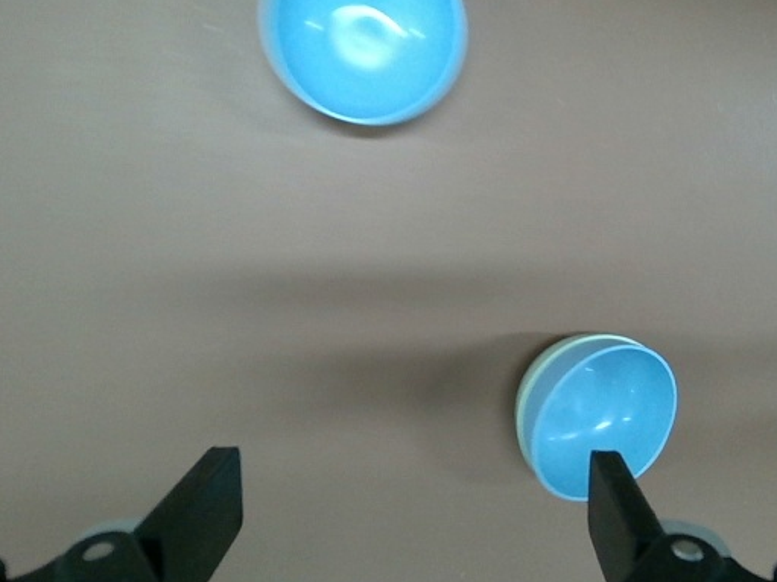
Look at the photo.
How far left/right, up/down and in/out from the fingertips is the blue bowl at 361,9, in inches? No need to be exact.
Answer: left 2 inches, up 8 inches, forward 12 inches
